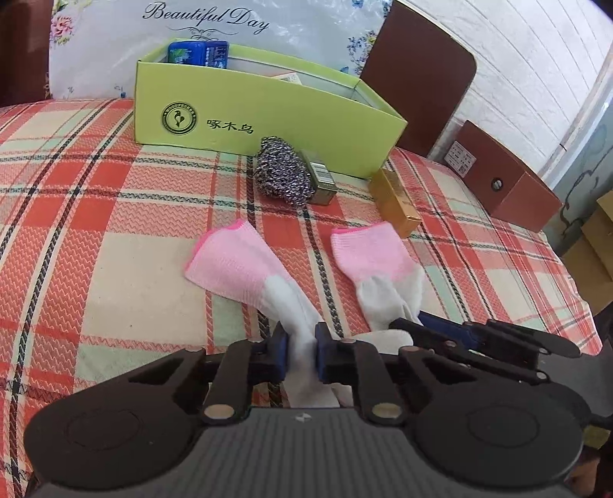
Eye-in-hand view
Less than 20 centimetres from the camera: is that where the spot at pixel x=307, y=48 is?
No.

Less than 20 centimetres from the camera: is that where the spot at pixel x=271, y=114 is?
No.

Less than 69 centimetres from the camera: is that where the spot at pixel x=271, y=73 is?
Yes.

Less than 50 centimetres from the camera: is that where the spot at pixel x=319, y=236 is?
Yes.

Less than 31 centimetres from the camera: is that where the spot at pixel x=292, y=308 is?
Yes.

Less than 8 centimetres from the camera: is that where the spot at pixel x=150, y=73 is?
No.

